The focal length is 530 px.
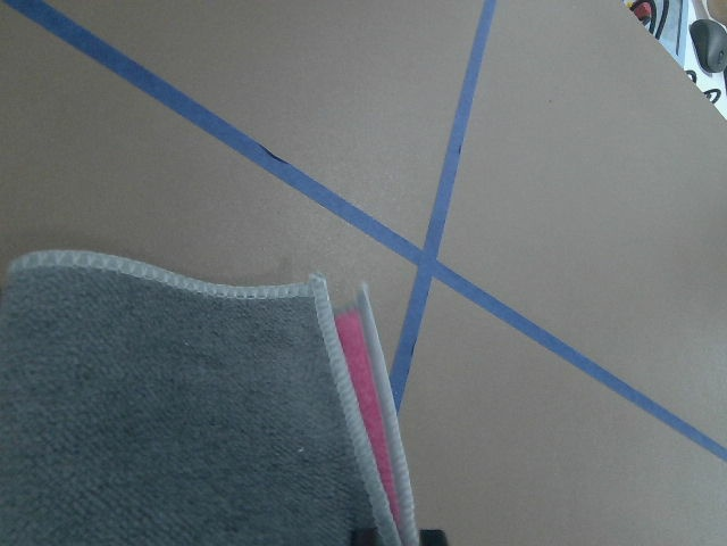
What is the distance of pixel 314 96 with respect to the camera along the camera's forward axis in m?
0.264

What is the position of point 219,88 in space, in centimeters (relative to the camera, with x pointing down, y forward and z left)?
(-8.3, 23.5, 6.4)

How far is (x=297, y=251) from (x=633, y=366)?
255mm

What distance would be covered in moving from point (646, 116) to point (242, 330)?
439mm

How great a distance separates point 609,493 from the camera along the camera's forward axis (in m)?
0.307

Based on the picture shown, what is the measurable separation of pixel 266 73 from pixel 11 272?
0.142 meters

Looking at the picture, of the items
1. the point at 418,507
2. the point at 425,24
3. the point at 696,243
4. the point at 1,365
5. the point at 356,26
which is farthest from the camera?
the point at 696,243

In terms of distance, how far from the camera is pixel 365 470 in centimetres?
20.4

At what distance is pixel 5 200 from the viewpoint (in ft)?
0.579

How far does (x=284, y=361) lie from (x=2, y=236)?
105 mm

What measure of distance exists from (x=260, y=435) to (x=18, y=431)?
0.075 metres

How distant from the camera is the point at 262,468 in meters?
0.188

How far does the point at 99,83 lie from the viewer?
8.07 inches

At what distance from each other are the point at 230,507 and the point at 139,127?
0.147m

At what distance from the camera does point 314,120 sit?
26.0 cm

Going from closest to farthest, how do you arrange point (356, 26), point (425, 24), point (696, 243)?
point (356, 26), point (425, 24), point (696, 243)

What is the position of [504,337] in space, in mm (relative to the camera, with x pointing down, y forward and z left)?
(34, 294, -79)

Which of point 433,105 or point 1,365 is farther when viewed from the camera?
point 433,105

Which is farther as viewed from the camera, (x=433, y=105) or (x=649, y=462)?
(x=649, y=462)

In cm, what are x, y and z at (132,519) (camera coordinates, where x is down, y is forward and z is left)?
(7.6, 16.3, 7.2)

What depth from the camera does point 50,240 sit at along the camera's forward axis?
181 millimetres

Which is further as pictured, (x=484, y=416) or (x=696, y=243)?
(x=696, y=243)

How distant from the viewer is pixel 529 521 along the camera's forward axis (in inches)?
10.48
